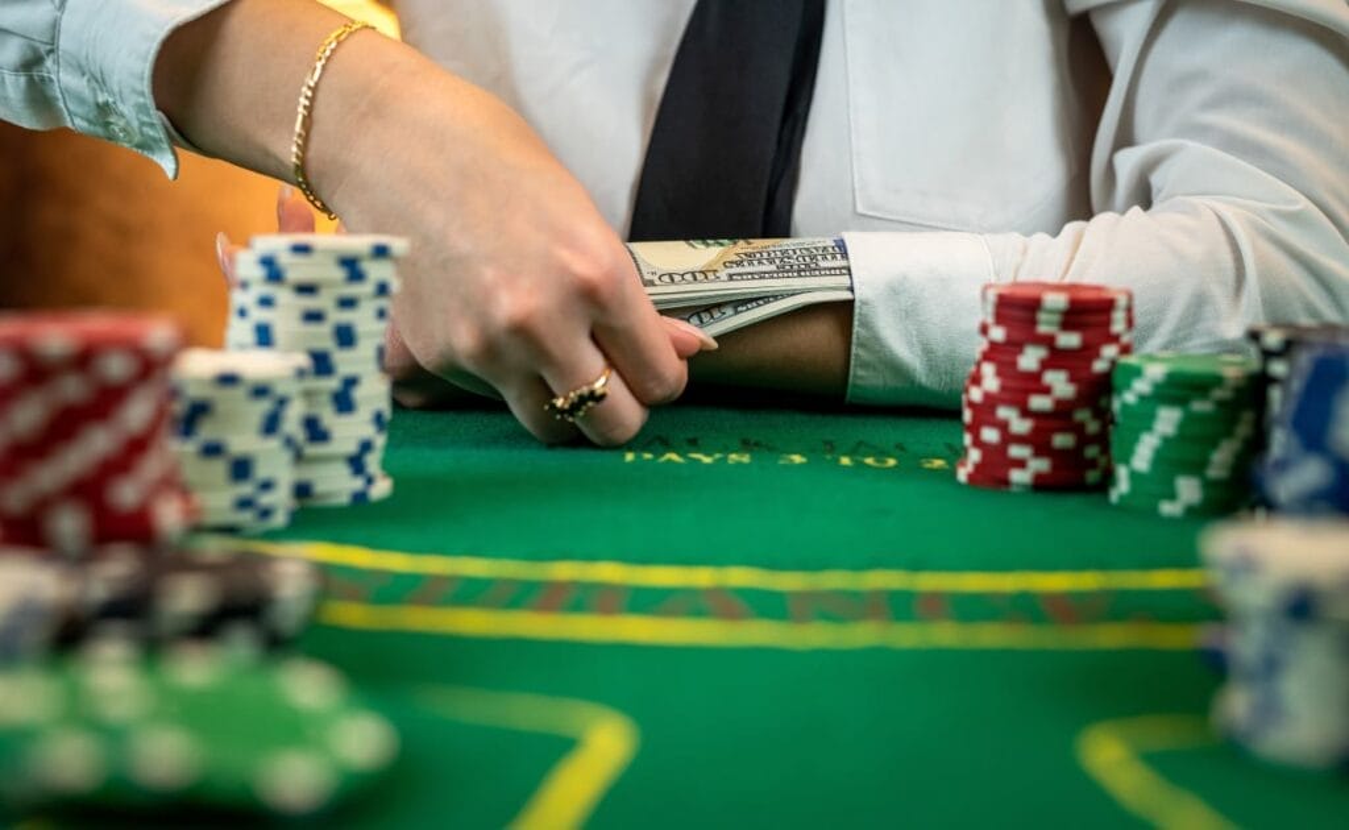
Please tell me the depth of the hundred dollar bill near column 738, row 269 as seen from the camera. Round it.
0.72 metres
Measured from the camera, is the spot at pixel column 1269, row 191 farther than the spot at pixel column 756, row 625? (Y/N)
Y
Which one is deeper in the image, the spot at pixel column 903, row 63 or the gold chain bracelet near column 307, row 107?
the spot at pixel column 903, row 63
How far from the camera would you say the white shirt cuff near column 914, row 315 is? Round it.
0.72 metres
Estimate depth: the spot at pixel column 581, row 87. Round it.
0.82 metres
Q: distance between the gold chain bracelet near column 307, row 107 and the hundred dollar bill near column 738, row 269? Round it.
0.14 metres
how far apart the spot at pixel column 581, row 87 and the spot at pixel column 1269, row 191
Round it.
0.24 metres
